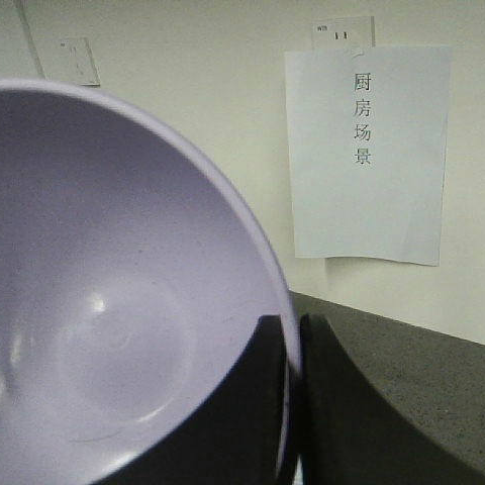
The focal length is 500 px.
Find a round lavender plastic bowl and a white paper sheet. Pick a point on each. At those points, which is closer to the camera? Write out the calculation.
Round lavender plastic bowl: at (127, 275), depth ≈ 16.8 cm
White paper sheet: at (368, 108), depth ≈ 64.7 cm
Comparison: 16.8 < 64.7
Closer to the camera: round lavender plastic bowl
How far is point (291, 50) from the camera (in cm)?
69.1
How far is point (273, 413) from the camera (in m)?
0.076
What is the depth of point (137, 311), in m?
0.169
